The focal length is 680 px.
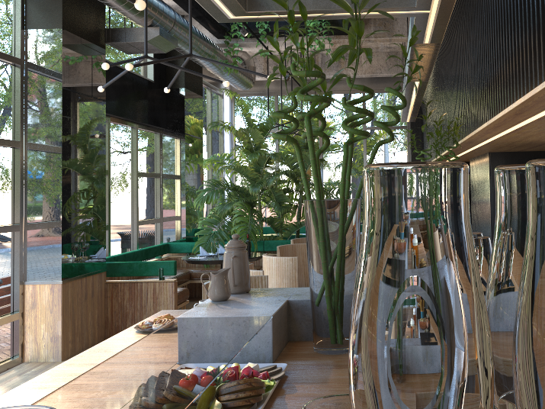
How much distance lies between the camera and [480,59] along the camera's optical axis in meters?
5.00

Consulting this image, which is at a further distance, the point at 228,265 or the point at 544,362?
the point at 228,265

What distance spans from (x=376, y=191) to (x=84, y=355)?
2232 mm

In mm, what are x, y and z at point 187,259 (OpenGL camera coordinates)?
(-1086, -698, -9151)

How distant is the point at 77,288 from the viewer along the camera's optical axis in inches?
291

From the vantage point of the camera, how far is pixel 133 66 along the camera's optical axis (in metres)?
5.72

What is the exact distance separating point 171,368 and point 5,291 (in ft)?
19.0

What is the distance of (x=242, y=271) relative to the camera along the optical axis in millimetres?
2755

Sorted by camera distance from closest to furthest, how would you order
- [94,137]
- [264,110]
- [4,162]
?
1. [4,162]
2. [94,137]
3. [264,110]

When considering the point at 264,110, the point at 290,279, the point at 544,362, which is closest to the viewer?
the point at 544,362

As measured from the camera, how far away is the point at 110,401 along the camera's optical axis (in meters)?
1.41

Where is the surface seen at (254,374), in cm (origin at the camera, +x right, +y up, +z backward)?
(-4, -46, -193)

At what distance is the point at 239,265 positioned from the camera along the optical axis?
9.03 ft

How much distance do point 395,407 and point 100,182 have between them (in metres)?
7.77

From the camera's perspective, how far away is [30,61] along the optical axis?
23.3 ft

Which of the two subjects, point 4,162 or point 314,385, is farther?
point 4,162

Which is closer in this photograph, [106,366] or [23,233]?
[106,366]

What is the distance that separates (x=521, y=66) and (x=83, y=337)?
5.66 m

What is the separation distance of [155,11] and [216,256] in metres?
3.23

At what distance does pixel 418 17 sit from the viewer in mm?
2723

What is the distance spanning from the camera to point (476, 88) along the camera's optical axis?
530 centimetres

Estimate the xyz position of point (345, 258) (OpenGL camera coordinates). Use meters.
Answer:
(0.25, -0.18, -2.28)

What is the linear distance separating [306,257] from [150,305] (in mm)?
2447
